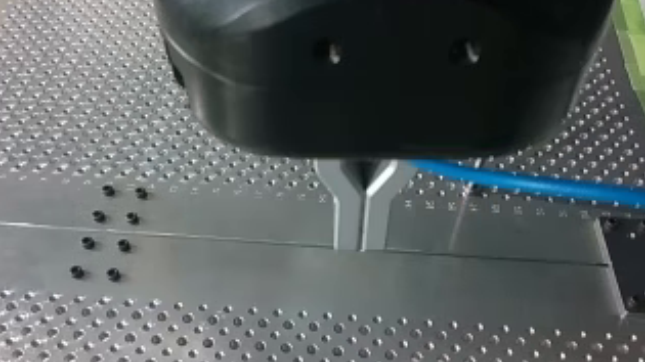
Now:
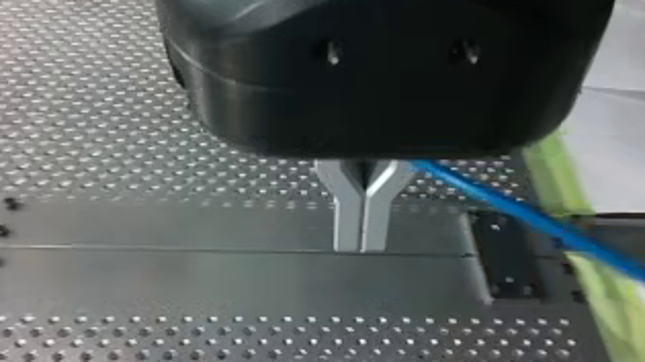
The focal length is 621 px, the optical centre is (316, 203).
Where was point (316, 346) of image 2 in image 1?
[433, 351]
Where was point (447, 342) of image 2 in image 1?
[576, 357]
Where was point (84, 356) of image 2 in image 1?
[207, 343]
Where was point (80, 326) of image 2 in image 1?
[203, 313]
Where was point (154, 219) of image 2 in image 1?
[273, 213]
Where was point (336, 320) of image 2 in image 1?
[455, 325]
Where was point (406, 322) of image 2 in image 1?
[531, 332]
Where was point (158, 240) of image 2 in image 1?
[277, 234]
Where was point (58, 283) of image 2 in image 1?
[183, 271]
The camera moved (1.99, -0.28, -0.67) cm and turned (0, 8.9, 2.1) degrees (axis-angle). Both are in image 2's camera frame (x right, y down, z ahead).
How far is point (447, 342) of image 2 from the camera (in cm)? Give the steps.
In image 1: (576, 357)
Lens distortion: small
Without the rotation = (576, 357) rotated by (0, -8.9, -2.1) degrees = (474, 342)
Parallax in x = 474 − 447 = 27 px
Pixels from centre = 474 − 316 = 158 px
Depth = (focal length × move right − pixels from centre × move ahead) ÷ parallax = (621 × 1.99 − 158 × (-0.67)) ÷ 27 = (1235.79 − (-105.86)) ÷ 27 = 1341.65 ÷ 27 = 49.7 cm
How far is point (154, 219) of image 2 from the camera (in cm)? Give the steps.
In image 1: (273, 213)
Lens distortion: small
Without the rotation = (273, 213) rotated by (0, -8.9, -2.1) degrees = (175, 217)
Parallax in x = 175 − 154 = 21 px
Pixels from centre = 175 − 316 = -141 px
Depth = (focal length × move right − pixels from centre × move ahead) ÷ parallax = (621 × 1.99 − (-141) × (-0.67)) ÷ 21 = (1235.79 − 94.47) ÷ 21 = 1141.32 ÷ 21 = 54.3 cm
